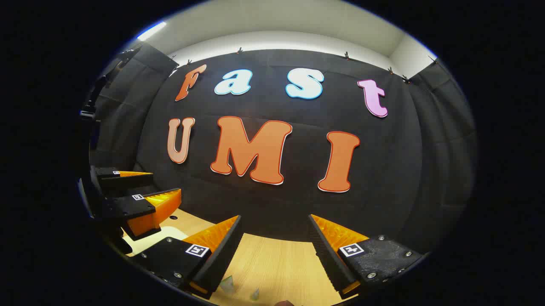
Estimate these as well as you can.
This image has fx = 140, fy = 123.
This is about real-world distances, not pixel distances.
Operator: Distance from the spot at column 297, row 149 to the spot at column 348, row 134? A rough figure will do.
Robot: 248 millimeters
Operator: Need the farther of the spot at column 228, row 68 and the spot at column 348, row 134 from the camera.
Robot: the spot at column 228, row 68
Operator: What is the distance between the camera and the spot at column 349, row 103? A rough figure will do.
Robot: 542 millimeters
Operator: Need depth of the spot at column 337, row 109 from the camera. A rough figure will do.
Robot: 552 millimeters
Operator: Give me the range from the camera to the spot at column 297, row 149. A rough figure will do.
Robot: 573 millimeters
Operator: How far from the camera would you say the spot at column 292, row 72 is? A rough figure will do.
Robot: 587 millimeters
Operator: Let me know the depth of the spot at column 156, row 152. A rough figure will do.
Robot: 697 millimeters
